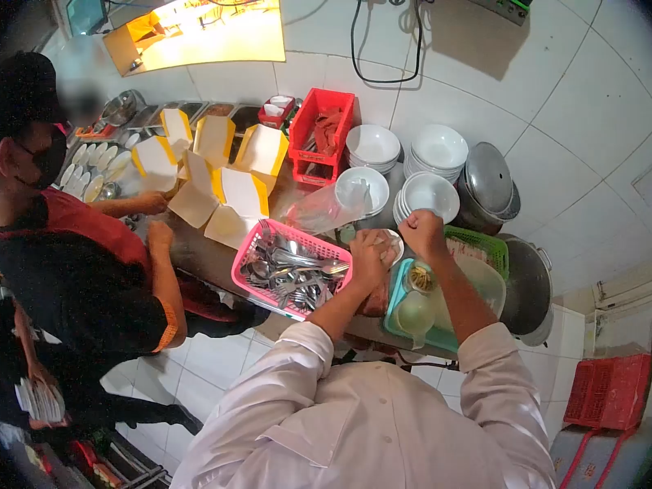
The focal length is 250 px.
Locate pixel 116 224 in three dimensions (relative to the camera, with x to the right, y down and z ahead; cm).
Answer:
(-51.5, -5.0, 45.7)

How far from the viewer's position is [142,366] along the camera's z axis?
122.7 cm

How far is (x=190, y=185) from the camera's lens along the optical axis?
0.745 meters

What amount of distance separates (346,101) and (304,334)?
0.634 m

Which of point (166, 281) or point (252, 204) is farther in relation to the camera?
point (252, 204)

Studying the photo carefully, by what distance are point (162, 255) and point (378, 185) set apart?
63.5 centimetres

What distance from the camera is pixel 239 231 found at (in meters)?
0.773

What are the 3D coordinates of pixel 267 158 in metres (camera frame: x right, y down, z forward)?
(-0.188, -0.271, 0.749)

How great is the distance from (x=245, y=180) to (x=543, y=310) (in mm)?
1162

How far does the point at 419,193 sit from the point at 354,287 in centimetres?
33.9

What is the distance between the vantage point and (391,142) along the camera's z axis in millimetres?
746

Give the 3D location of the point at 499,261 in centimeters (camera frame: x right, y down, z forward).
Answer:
(55.2, 5.2, 66.3)

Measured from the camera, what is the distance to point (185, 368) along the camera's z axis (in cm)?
129.1

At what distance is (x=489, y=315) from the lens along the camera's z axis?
0.336m

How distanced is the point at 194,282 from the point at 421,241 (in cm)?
75.7

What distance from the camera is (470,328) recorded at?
13.86 inches

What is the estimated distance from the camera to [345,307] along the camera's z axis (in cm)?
48.1

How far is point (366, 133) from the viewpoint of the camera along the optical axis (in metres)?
0.761

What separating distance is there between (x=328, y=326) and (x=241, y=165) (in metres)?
0.607
